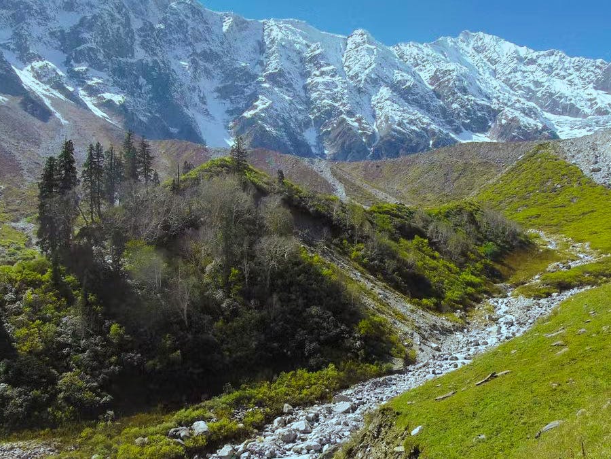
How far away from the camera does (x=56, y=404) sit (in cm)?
3486

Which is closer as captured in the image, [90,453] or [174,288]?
[90,453]

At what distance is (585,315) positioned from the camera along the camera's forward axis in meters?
38.0

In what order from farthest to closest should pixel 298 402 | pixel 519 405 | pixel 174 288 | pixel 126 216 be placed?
pixel 126 216 > pixel 174 288 > pixel 298 402 > pixel 519 405

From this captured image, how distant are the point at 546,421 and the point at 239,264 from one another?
40.6 m

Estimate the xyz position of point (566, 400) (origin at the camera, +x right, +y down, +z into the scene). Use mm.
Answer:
(12931, 8482, 20153)

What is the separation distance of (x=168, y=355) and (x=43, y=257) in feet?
85.8

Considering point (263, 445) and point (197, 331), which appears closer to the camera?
point (263, 445)

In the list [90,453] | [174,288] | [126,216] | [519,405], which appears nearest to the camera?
[519,405]

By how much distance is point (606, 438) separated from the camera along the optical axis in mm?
13747

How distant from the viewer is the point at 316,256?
64287mm

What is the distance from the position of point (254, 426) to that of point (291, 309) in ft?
55.5

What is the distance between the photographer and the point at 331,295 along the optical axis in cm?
5368

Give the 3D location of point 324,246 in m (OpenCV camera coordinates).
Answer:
(3.54, 3.12, 75.06)

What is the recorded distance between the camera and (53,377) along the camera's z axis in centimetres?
3677

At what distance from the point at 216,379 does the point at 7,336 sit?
20185 millimetres

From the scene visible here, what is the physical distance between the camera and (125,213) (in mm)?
65552

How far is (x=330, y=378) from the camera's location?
4207 centimetres

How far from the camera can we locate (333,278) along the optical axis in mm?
57264

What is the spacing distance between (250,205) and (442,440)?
52604 millimetres

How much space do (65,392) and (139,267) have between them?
58.3ft

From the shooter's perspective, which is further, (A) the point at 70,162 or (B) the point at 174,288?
(A) the point at 70,162

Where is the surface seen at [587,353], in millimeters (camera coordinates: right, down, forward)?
(17986, 7889, 25912)
